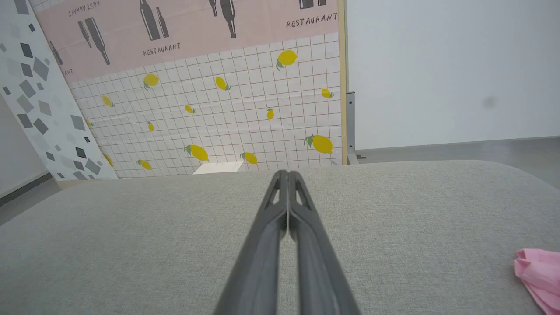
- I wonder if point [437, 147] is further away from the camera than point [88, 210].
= Yep.
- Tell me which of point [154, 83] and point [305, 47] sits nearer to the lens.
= point [305, 47]
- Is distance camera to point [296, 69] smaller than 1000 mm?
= Yep.
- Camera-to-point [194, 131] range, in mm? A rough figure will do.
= 992
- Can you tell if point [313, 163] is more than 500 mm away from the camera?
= Yep.
